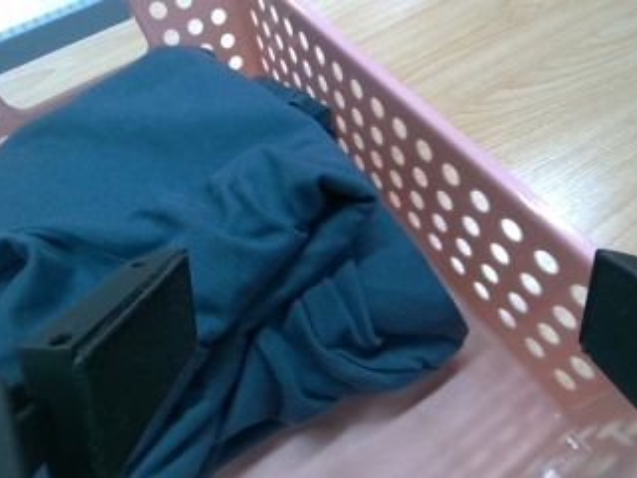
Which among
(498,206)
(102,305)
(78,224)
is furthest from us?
(78,224)

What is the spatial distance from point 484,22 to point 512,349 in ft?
0.80

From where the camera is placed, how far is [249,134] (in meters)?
0.20

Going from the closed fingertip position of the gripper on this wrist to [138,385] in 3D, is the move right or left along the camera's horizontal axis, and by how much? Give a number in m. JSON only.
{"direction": "left", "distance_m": 0.048}

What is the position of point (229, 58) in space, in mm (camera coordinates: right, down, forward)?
(-55, -114, 275)

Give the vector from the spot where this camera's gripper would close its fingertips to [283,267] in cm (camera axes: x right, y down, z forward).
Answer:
(-3.0, 0.3, 3.5)

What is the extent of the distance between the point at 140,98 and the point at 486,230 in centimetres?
18.2

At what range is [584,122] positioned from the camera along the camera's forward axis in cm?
24.3

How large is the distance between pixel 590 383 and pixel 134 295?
5.82 inches

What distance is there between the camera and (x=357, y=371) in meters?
0.16

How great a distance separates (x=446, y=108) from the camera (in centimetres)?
26.6

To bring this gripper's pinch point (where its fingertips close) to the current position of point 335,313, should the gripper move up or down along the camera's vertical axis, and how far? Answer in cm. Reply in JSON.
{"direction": "down", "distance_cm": 2.0}

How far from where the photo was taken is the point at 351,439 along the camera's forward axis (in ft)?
0.58

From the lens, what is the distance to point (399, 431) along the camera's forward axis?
6.86 inches

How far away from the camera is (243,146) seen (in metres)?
0.20

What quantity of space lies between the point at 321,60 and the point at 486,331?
14.6cm

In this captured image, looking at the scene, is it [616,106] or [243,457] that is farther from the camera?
[616,106]

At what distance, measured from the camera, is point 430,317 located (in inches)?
6.22

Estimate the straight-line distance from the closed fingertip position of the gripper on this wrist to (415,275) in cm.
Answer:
4.8

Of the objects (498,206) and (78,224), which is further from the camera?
(78,224)

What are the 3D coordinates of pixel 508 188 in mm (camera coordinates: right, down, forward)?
(60, -16, 132)

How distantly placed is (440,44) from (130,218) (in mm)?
244

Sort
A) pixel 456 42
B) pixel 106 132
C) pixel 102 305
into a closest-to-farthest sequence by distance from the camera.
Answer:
pixel 102 305, pixel 106 132, pixel 456 42

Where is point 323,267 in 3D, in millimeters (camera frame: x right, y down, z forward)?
(2, 10, 149)

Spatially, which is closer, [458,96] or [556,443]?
[556,443]

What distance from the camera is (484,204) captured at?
14.5cm

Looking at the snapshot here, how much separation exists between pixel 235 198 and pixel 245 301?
3.5 centimetres
